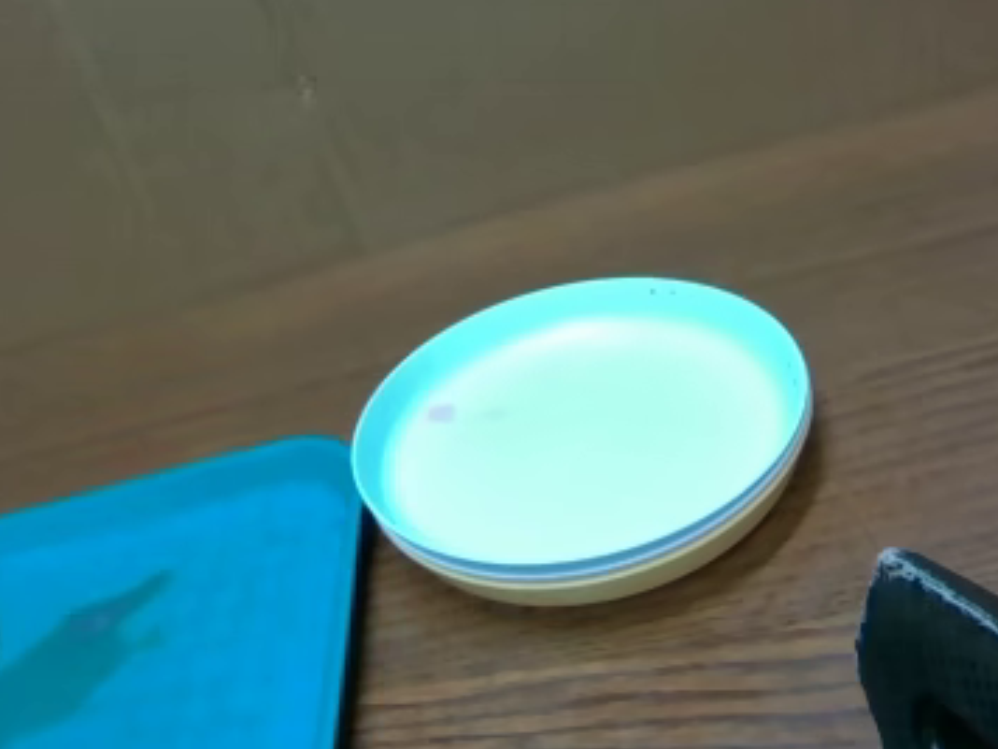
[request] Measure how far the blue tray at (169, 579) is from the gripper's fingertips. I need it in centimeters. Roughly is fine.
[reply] About 34cm.
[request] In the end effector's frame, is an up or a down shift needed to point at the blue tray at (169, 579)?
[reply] Down.
